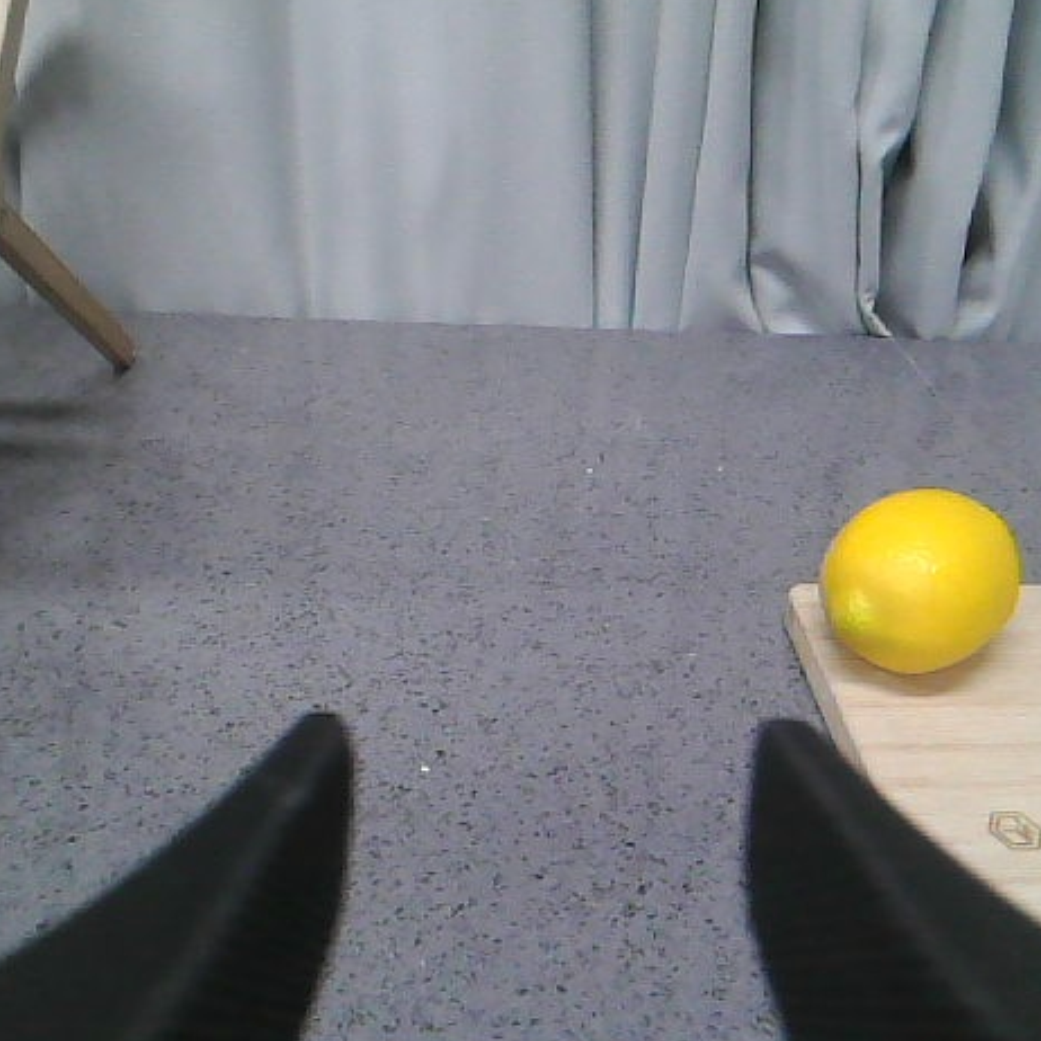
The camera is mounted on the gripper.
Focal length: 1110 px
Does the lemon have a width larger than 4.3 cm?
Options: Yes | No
Yes
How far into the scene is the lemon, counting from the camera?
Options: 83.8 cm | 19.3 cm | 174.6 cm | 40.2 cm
40.2 cm
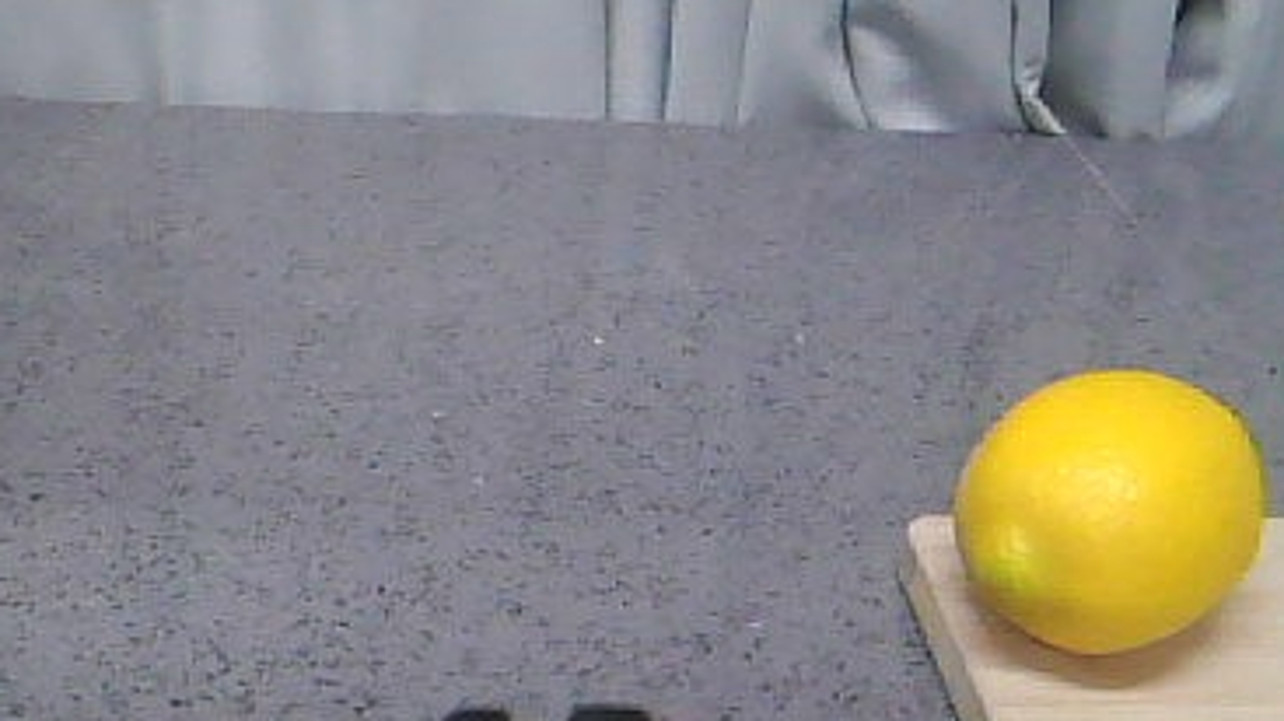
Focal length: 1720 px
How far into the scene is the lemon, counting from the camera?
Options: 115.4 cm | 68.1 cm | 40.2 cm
40.2 cm
